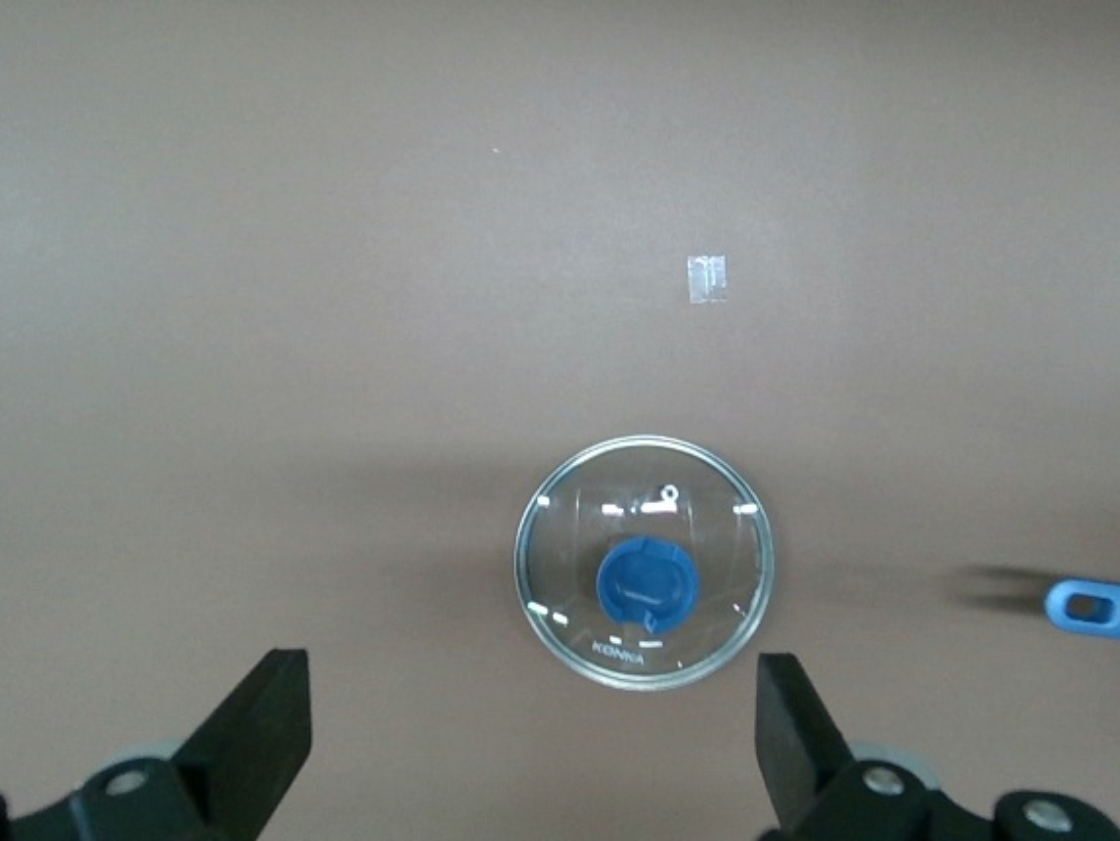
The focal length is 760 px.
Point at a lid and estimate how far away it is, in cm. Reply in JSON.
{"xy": [642, 564], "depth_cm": 46.2}
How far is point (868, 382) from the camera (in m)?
0.498
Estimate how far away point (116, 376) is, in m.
0.505
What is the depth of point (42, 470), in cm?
51.0
